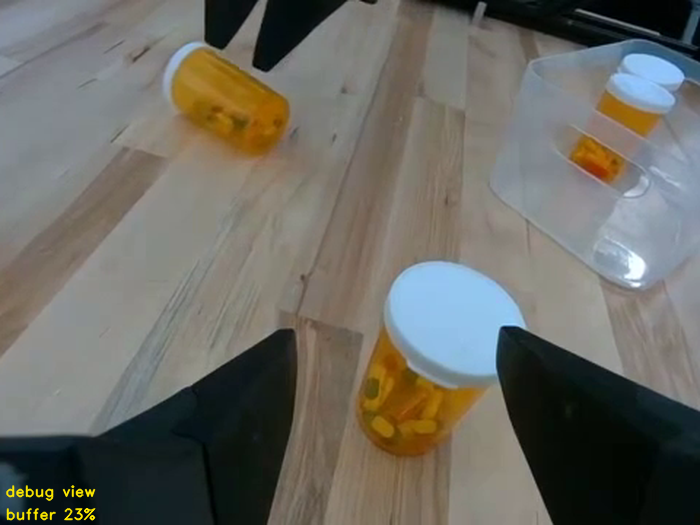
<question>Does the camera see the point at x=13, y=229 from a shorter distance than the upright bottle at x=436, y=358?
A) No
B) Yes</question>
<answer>A</answer>
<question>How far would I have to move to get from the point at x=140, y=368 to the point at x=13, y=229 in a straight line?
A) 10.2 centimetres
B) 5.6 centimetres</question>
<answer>A</answer>
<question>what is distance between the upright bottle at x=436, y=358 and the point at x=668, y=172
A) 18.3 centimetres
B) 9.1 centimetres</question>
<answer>A</answer>
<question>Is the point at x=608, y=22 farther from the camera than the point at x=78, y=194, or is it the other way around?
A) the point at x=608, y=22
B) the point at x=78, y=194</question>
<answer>A</answer>
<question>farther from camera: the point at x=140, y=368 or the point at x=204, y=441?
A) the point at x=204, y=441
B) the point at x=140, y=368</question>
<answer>B</answer>
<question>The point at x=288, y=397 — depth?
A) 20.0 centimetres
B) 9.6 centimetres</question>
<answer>B</answer>
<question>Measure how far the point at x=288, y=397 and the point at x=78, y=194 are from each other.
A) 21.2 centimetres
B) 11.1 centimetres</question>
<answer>A</answer>
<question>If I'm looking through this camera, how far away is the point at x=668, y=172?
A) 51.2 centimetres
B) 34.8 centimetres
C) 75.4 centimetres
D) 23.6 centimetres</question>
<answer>D</answer>
